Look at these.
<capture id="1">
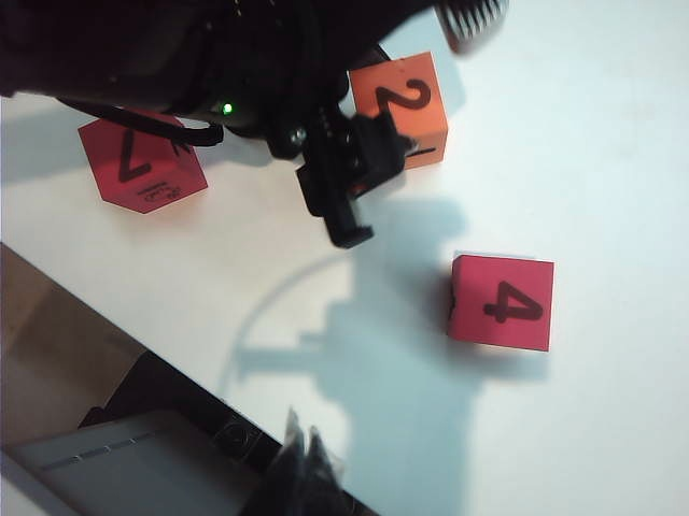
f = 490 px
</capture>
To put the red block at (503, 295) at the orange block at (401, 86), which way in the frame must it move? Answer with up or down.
Up
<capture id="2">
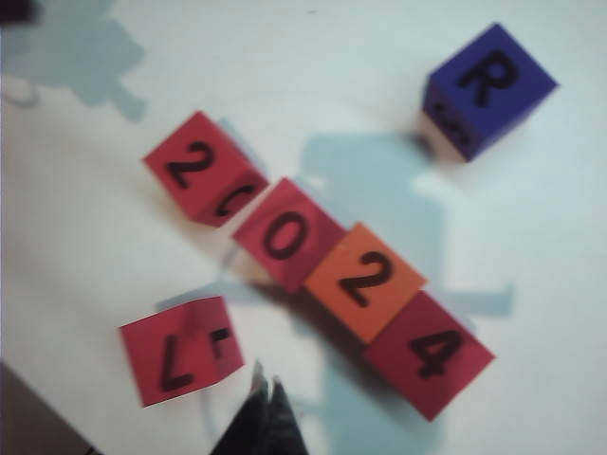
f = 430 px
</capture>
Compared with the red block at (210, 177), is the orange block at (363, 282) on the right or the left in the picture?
Right
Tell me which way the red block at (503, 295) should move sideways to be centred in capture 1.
Left
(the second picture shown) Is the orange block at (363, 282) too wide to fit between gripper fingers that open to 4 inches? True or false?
False
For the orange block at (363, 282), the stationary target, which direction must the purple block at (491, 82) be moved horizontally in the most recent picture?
Left
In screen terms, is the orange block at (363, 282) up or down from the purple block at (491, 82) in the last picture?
Down
